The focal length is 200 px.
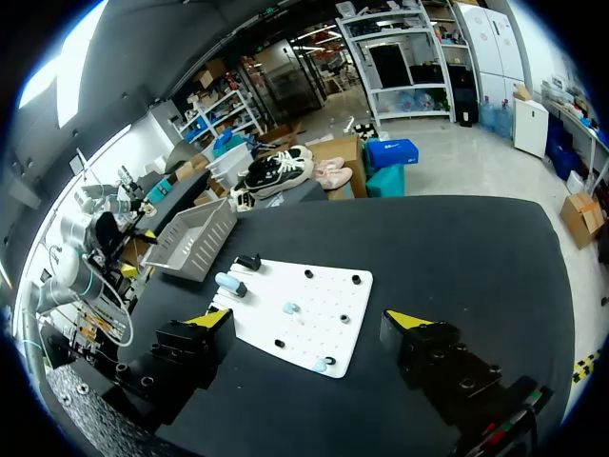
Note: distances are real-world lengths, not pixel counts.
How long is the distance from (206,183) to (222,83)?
2646mm

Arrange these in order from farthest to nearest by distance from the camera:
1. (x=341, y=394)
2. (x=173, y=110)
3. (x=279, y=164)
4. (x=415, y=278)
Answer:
(x=173, y=110) > (x=279, y=164) > (x=415, y=278) > (x=341, y=394)

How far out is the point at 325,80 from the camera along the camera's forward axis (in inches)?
167.61

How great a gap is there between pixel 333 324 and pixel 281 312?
0.09 metres

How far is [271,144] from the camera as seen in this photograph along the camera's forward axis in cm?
265.4

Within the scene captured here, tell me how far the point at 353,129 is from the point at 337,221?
146.6 centimetres

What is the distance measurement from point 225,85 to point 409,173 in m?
3.31

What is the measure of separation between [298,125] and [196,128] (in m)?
2.82

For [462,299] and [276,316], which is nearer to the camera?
[462,299]

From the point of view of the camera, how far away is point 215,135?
3.47 m

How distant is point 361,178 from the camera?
1114 millimetres

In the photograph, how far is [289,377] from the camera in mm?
230

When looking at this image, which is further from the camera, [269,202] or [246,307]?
[269,202]

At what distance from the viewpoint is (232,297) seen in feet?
1.18

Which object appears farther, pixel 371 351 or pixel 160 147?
pixel 160 147

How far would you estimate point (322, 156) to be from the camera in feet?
3.89

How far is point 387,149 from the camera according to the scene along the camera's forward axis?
3.787ft

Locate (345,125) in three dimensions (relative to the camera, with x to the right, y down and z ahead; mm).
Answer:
(623, -1906, 2938)

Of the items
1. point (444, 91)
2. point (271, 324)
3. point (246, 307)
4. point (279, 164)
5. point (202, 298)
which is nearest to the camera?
point (271, 324)

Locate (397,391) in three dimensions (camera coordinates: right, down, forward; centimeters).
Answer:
(10.4, 17.9, 16.8)

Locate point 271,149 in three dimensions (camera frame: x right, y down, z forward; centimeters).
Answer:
(-49.8, -120.2, 249.0)

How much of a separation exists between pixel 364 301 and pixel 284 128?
9.368 feet

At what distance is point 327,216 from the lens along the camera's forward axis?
1.377 feet
